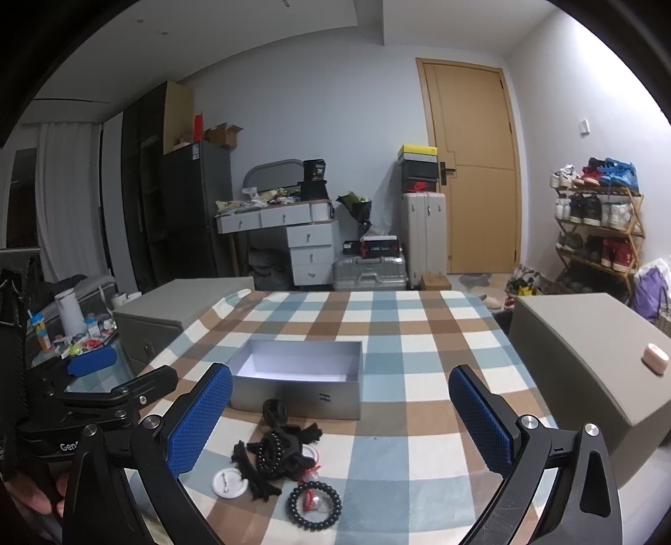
The photo places point (188, 210) at a depth of 6 feet.
Seen from the camera, point (344, 122) lies at a depth of 6 feet.
Judging by eye, point (176, 165) is 6 feet from the camera.
Weighing point (449, 105) against point (407, 351) for camera distance, the nearer is point (407, 351).
The range from the camera to point (251, 247) is 8 feet.
The distance from the camera to point (214, 86) comes out to 6 feet.
